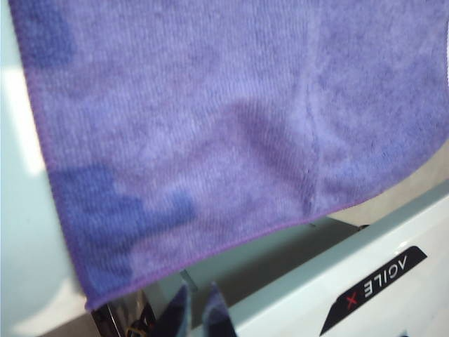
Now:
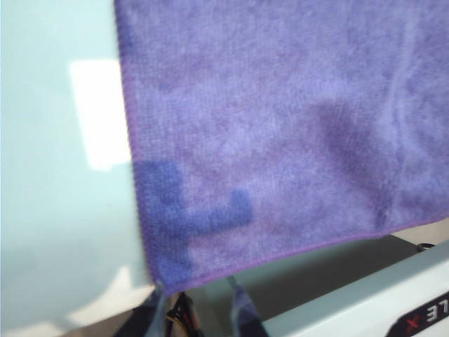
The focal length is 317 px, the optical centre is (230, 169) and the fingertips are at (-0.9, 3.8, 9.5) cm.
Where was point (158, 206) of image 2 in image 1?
[81, 216]
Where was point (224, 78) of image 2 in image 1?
[137, 83]
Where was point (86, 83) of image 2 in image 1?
out of view
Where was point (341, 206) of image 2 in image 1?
[269, 198]
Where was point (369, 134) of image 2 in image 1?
[284, 128]
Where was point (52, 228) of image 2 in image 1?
out of view
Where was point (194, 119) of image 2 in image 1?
[109, 125]
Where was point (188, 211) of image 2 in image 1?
[114, 218]
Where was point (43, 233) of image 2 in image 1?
out of view
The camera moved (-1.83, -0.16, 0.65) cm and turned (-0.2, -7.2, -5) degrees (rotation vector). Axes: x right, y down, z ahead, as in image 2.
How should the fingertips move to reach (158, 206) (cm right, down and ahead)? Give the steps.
Match in image 1: (81, 216)
Lens distortion: small
Without the rotation = (81, 216) rotated by (0.2, 7.2, 5) degrees = (124, 202)
Shift in x = 124 - 158 = -34 px
Pixels from centre = 124 - 230 = -106 px
Depth = (focal length × move right - pixels from centre × move ahead) / shift = (317 × (-1.83) - (-106) × 0.65) / (-34) = (-580.11 - (-68.9)) / (-34) = -511.21 / (-34) = 15.0 cm
Right of the camera = (x - centre x) × depth / focal length = (158 - 230) × 15.0 / 317 = -3.4 cm
Down from the camera = (y - centre y) × depth / focal length = (206 - 169) × 15.0 / 317 = 1.8 cm
From the fingertips = (right, down, depth) - fingertips = (-3.4, 1.8, 15.0) - (-0.9, 3.8, 9.5) = (-2.5, -2.0, 5.5) cm
Between the fingers? no
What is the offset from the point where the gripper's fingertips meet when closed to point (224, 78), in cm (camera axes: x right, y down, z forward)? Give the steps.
Match in image 1: (137, 83)
Lens distortion: small
Without the rotation = (137, 83) rotated by (0.2, 7.2, 5) degrees = (186, 78)
Shift in x = 186 - 224 = -38 px
Pixels from centre = 186 - 230 = -44 px
Depth = (focal length × move right - pixels from centre × move ahead) / shift = (317 × (-1.83) - (-44) × 0.65) / (-38) = (-580.11 - (-28.6)) / (-38) = -551.51 / (-38) = 14.5 cm
Right of the camera = (x - centre x) × depth / focal length = (224 - 230) × 14.5 / 317 = -0.3 cm
Down from the camera = (y - centre y) × depth / focal length = (78 - 169) × 14.5 / 317 = -4.2 cm
From the fingertips = (right, down, depth) - fingertips = (-0.3, -4.2, 14.5) - (-0.9, 3.8, 9.5) = (0.6, -8.0, 5.0) cm
Between the fingers? no
